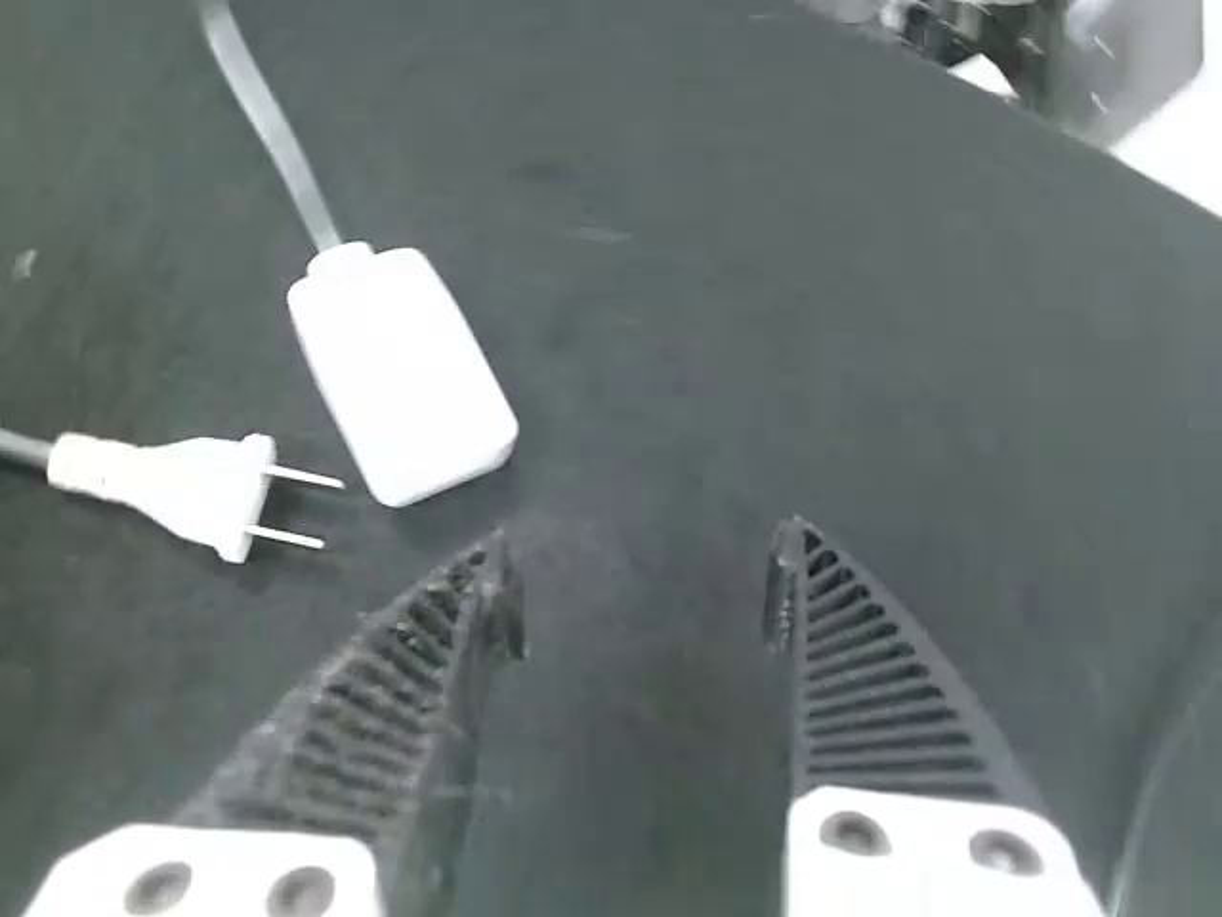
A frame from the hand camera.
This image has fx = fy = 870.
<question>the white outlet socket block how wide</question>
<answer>The breadth of the white outlet socket block is about 0.033m.</answer>
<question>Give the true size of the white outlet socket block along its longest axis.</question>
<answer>In real life, the white outlet socket block is about 0.056m long.</answer>
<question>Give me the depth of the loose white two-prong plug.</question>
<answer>The camera sees the loose white two-prong plug at a depth of 0.167m.</answer>
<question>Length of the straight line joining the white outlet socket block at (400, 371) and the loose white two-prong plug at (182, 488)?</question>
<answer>The distance from the white outlet socket block to the loose white two-prong plug is 0.047m.</answer>
